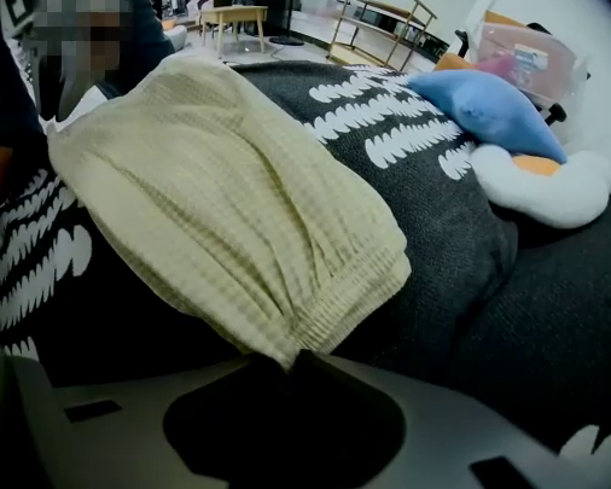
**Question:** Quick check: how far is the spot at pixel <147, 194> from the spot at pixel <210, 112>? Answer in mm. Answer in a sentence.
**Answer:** Measured point to point, the spot at pixel <147, 194> and the spot at pixel <210, 112> are 115 millimetres apart.

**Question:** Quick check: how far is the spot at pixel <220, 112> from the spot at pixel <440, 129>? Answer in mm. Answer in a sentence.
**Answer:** Measured point to point, the spot at pixel <220, 112> and the spot at pixel <440, 129> are 371 millimetres apart.

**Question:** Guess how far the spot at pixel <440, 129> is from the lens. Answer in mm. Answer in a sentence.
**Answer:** The spot at pixel <440, 129> appears at a camera distance of 281 millimetres.

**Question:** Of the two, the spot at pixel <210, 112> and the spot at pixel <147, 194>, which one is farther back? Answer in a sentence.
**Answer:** In terms of distance to the camera, between the spot at pixel <210, 112> and the spot at pixel <147, 194> the larger belongs to the spot at pixel <210, 112>.

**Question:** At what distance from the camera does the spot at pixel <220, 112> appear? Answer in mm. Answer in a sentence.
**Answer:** The spot at pixel <220, 112> lies at roughly 171 millimetres from the camera.

